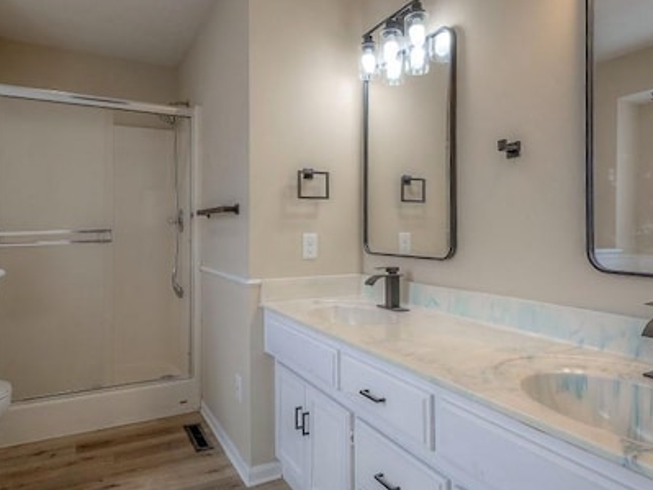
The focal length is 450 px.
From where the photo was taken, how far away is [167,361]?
3.37 m

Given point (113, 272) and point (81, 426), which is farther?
point (113, 272)

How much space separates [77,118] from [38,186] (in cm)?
55

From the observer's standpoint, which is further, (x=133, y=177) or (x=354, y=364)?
(x=133, y=177)

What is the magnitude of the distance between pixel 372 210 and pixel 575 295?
3.52 feet

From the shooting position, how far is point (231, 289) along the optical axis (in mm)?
2283

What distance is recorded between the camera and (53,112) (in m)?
3.04

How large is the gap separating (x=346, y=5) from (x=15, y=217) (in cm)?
252

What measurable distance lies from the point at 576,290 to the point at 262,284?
1.27 meters

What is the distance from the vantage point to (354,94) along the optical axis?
229 centimetres

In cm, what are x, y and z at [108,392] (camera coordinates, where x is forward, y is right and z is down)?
(272, -135, 91)

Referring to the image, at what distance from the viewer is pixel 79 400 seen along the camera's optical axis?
8.64 ft

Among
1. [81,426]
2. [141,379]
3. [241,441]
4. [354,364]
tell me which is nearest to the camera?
[354,364]

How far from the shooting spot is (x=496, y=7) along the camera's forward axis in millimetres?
1616

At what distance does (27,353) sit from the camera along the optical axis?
294cm

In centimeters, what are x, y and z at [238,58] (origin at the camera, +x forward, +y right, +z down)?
(217, -44, -92)

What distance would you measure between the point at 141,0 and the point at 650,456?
2.98 m

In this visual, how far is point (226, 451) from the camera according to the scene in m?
2.37

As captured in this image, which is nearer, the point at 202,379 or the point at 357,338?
the point at 357,338

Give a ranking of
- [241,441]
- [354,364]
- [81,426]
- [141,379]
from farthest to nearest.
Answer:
[141,379] > [81,426] > [241,441] > [354,364]

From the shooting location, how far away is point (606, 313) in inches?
50.7

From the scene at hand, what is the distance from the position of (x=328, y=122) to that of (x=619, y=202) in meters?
1.35

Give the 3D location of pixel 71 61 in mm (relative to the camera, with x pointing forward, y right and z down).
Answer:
(3204, -1888, -1355)
